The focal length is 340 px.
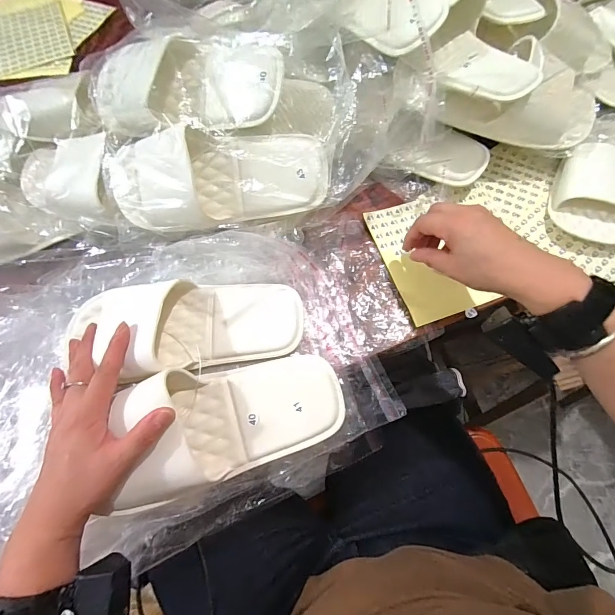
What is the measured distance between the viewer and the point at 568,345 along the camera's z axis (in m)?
0.29

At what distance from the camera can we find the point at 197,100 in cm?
38.1

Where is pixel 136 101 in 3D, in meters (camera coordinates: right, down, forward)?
(-0.177, -0.213, 0.357)

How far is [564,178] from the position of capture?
427 millimetres

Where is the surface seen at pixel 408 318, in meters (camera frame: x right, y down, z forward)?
(0.114, 0.013, 0.391)

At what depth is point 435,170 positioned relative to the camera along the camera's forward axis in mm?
424

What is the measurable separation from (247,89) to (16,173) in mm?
307

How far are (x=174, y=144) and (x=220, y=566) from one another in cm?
46.3

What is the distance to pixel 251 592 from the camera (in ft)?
1.27

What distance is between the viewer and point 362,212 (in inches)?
17.40

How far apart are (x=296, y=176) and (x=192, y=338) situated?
0.21 meters

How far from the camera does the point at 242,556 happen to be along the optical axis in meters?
0.40

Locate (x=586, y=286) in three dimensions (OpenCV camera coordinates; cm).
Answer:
(22.2, -1.7, 27.3)

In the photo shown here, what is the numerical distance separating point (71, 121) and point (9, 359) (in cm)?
28.3

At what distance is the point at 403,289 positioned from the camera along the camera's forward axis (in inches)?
15.80

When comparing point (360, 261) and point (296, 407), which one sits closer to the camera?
point (296, 407)

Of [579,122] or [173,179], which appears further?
[579,122]

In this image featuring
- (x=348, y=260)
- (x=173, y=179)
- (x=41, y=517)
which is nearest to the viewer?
(x=41, y=517)

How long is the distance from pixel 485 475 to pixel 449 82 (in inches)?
18.82

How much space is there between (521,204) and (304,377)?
0.36 metres

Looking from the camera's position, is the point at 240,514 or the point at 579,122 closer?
the point at 240,514

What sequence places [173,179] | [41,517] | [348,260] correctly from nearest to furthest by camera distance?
[41,517] < [173,179] < [348,260]

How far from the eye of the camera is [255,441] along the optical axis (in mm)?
334
